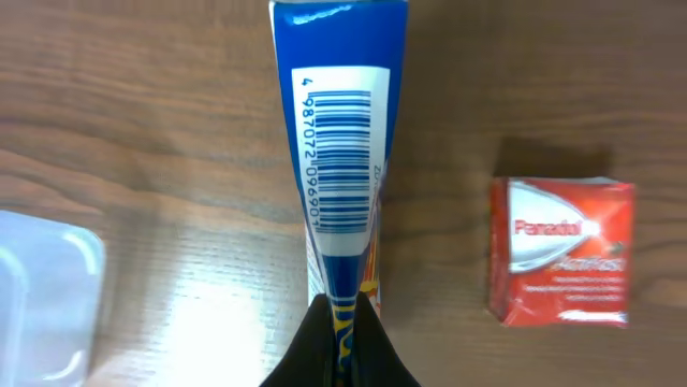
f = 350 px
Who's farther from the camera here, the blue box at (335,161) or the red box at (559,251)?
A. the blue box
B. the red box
B
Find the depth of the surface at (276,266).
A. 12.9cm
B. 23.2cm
B
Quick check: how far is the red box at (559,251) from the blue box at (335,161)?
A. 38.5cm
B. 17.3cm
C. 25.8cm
B
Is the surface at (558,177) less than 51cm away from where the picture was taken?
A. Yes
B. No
A
